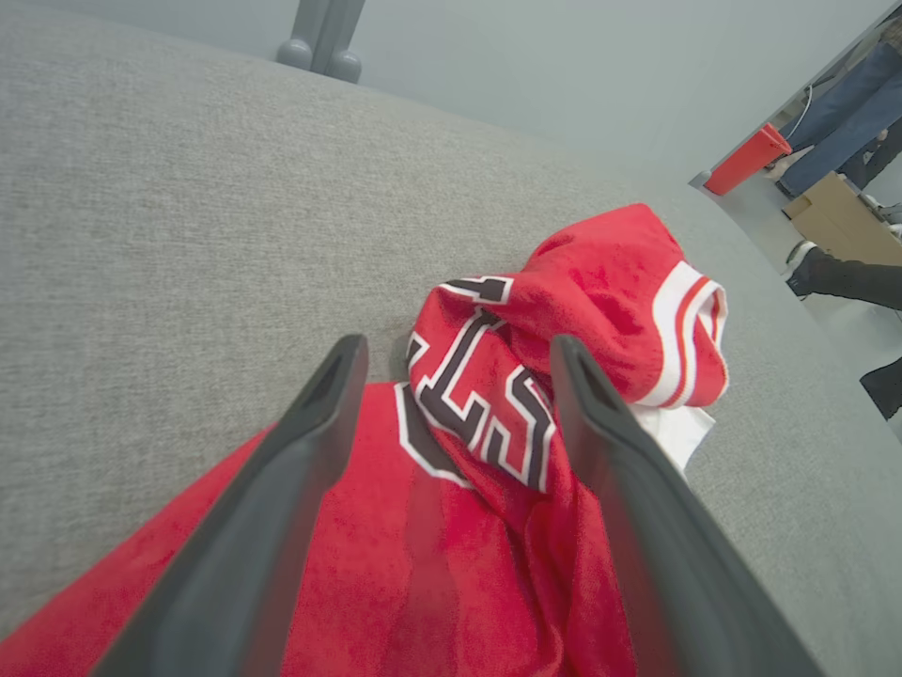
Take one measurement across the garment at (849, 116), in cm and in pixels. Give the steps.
True span ≈ 34.2 cm
Edges: (830, 90), (868, 141)
Apparent span = √((868 − 830)² + (141 − 90)²) = 64 px
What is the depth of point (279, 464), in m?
0.07
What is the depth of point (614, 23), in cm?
67.4
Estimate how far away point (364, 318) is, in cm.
18.0
